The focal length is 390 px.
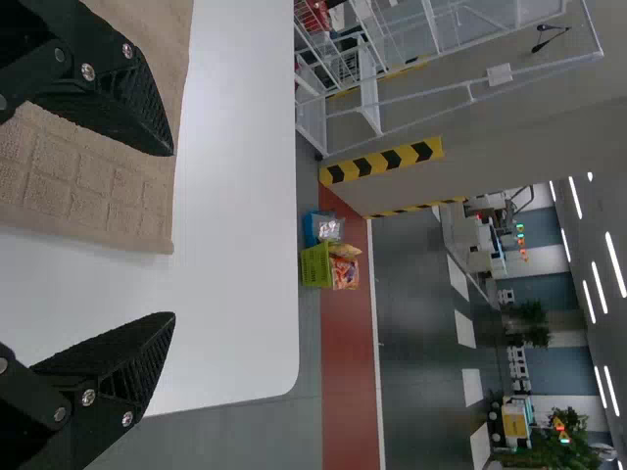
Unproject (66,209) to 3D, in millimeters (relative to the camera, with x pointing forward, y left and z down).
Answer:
(274, 181, -17)

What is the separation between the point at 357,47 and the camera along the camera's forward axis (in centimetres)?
219.6

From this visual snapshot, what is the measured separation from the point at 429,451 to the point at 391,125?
312.8cm

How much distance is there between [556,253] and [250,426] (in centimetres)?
1338.6

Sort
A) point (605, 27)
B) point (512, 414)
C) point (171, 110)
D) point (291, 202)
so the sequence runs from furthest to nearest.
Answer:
point (512, 414), point (605, 27), point (291, 202), point (171, 110)

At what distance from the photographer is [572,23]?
202.1cm

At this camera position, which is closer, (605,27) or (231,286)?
(231,286)

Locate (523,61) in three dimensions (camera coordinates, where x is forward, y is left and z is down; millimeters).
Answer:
(2103, -1131, -947)

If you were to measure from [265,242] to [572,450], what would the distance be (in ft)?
29.458

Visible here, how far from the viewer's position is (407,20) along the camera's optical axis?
222.1cm

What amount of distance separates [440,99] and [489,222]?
7297 mm

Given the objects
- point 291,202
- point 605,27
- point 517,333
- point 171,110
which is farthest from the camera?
point 517,333

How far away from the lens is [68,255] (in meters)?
0.271

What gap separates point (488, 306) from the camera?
413.20 inches

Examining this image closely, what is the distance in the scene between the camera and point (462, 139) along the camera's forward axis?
214.8 cm

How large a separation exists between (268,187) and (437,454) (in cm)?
432.0

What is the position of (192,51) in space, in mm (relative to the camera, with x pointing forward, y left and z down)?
(428, 140, -203)

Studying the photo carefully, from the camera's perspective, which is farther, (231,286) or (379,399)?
(379,399)

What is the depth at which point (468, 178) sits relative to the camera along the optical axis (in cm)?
252.4

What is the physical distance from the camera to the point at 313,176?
247.7cm

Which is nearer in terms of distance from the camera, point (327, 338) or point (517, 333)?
point (327, 338)

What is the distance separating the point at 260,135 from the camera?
20.37 inches

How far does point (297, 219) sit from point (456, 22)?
4.879ft
